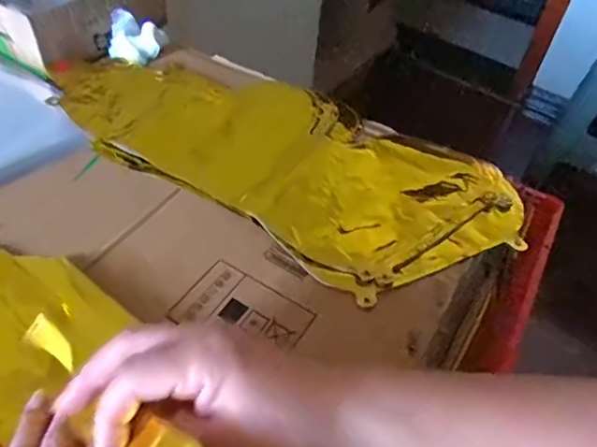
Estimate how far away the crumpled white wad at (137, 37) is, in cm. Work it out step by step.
Edge pixels: (109, 41), (169, 41)
Real size ~ 6.7 cm
Size in the image = 169 - 109 = 60 px
Focal length ~ 540 px
Depth = focal length * real size / size in the image = 540 * 6.7 / 60 = 60.3 cm
